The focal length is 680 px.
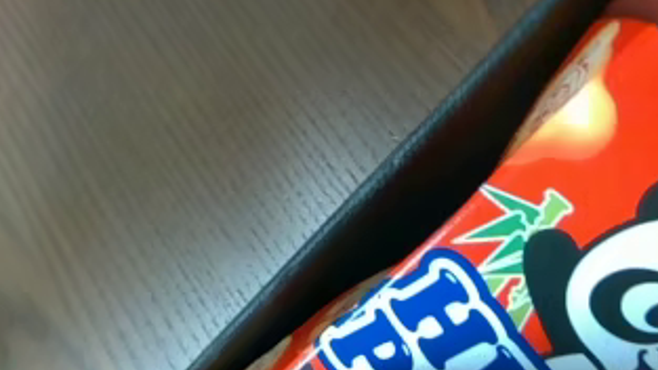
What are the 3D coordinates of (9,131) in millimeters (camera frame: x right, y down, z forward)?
(-127, -21, 276)

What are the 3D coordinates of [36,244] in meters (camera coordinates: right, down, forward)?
(-0.116, 0.024, 0.273)

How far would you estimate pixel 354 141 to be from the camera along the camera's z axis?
19.5 cm

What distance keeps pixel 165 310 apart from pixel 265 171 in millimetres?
67

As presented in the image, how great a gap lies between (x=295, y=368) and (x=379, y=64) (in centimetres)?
10.5

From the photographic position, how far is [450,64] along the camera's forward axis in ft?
0.587

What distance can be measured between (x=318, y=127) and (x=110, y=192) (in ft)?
0.300

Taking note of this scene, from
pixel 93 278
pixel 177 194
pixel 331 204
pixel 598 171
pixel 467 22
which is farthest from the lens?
pixel 93 278

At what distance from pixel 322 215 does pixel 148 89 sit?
8.0 centimetres

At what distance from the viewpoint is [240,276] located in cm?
22.0

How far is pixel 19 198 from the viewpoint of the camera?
27.6 cm

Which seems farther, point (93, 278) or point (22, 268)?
point (22, 268)

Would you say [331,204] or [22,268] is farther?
[22,268]

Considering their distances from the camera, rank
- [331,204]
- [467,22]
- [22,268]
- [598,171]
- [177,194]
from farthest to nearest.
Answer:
[22,268] > [177,194] > [331,204] > [467,22] > [598,171]

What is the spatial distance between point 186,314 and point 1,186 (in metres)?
0.107

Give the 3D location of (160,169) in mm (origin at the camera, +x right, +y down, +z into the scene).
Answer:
(-57, -5, 235)

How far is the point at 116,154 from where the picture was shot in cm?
24.5

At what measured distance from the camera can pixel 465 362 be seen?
0.093 meters

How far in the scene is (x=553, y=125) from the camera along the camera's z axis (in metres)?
0.085

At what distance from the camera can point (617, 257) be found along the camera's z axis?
8.2 cm

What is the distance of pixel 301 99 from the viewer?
20.3 cm

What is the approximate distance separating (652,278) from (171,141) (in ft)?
0.585

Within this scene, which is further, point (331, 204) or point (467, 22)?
point (331, 204)
